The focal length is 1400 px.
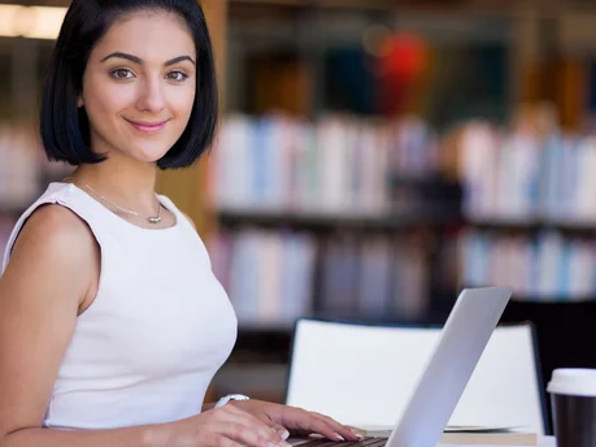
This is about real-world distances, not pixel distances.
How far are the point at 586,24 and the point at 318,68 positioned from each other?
2458 millimetres

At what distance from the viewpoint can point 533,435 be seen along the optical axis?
2.15 m

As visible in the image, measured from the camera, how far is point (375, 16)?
41.6 feet

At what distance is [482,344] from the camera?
1889mm

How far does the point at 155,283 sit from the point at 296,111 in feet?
32.9

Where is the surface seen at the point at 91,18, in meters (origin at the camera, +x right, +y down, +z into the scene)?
(-0.31, -0.31, 2.09)

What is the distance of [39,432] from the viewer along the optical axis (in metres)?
1.85

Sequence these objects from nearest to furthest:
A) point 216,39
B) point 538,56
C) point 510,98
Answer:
1. point 216,39
2. point 538,56
3. point 510,98

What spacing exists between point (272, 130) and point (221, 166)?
263 mm

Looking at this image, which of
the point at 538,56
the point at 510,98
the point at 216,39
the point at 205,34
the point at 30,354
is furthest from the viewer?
the point at 510,98

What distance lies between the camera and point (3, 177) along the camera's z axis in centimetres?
676

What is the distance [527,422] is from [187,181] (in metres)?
3.11

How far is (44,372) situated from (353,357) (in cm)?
97

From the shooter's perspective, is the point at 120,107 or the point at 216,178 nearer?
the point at 120,107

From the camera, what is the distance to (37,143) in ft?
22.4

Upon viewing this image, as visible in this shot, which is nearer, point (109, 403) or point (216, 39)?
point (109, 403)

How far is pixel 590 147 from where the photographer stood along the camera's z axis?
6.23 m

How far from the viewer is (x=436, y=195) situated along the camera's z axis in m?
6.32

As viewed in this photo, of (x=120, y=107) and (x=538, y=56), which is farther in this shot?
(x=538, y=56)

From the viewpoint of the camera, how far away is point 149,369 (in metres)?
2.02

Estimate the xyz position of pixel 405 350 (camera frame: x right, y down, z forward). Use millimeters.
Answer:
(210, 247, 2753)

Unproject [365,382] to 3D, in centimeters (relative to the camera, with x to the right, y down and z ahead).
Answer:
(13, 31, 275)

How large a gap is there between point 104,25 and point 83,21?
3 cm
